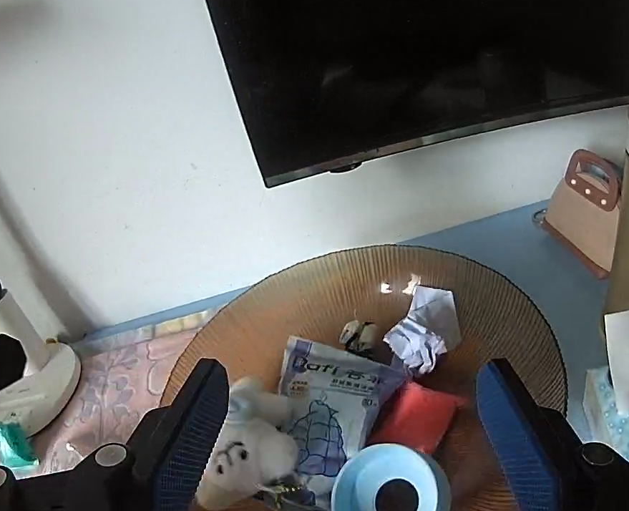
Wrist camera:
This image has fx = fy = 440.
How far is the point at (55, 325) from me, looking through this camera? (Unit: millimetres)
520 millimetres
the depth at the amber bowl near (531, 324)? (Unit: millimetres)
261 millimetres
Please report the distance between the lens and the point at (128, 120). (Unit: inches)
15.4 inches
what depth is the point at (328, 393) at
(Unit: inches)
11.7 inches
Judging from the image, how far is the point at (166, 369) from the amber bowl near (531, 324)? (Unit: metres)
0.339 metres
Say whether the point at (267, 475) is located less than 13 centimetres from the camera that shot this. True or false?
false
